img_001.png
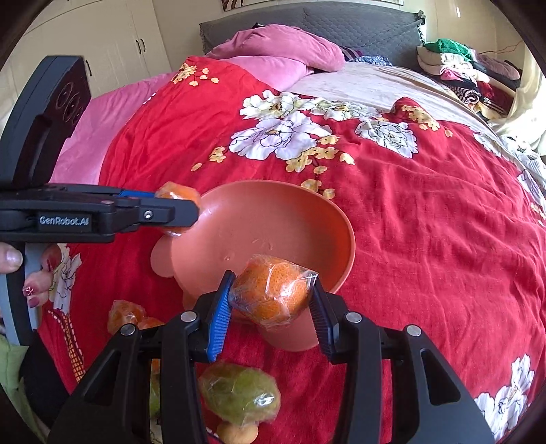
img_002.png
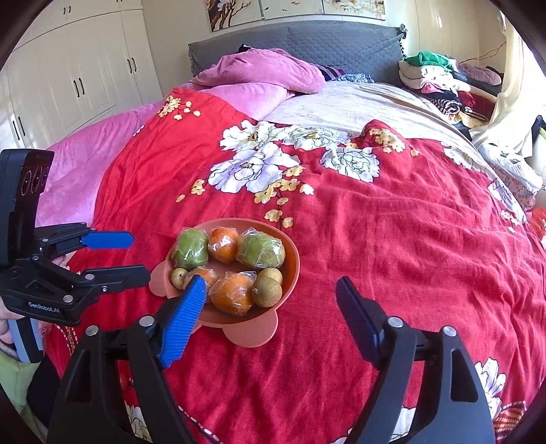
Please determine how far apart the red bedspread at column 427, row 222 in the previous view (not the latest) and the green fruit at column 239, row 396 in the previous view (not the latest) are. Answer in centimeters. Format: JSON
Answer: {"answer_cm": 21.0}
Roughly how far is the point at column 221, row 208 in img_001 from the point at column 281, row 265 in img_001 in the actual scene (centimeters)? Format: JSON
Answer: {"answer_cm": 12.4}
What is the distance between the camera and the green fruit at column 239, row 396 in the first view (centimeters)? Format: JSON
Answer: {"answer_cm": 8.8}
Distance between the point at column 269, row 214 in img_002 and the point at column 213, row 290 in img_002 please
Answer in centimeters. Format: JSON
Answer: {"answer_cm": 13.2}
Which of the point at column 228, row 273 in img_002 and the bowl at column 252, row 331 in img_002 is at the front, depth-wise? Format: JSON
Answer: {"answer": "bowl at column 252, row 331 in img_002"}
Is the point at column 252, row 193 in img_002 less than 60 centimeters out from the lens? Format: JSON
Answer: {"answer": true}
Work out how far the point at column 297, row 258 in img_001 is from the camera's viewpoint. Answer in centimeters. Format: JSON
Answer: {"answer_cm": 17.0}
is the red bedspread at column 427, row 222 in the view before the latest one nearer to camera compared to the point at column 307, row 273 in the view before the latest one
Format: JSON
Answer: {"answer": false}
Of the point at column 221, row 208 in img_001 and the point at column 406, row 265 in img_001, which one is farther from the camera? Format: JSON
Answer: {"answer": "point at column 221, row 208 in img_001"}
